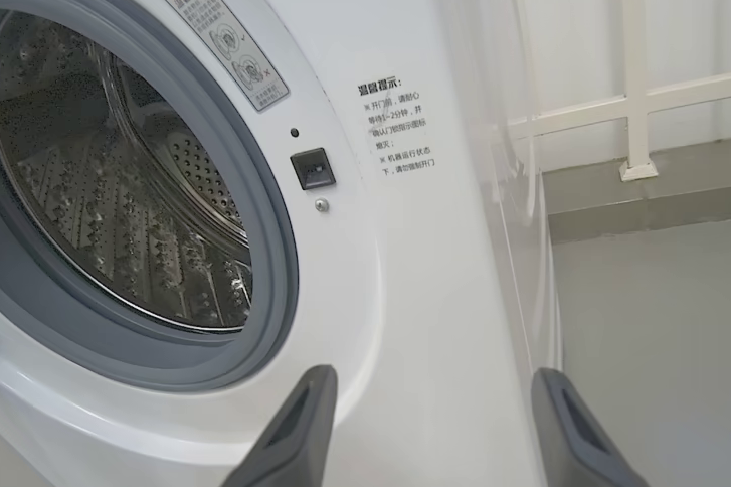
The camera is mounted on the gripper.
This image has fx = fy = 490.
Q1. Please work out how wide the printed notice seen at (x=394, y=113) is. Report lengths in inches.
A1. ~1.2 inches

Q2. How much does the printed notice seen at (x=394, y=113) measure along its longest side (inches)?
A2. ~1.8 inches

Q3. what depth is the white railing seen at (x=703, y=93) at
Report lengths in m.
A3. ~0.869 meters

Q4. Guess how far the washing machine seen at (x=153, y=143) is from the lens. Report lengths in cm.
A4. ~66.6 centimeters

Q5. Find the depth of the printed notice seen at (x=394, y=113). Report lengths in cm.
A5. ~23.3 centimeters

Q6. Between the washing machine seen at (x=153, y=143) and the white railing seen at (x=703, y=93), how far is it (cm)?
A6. ~91.5 centimeters

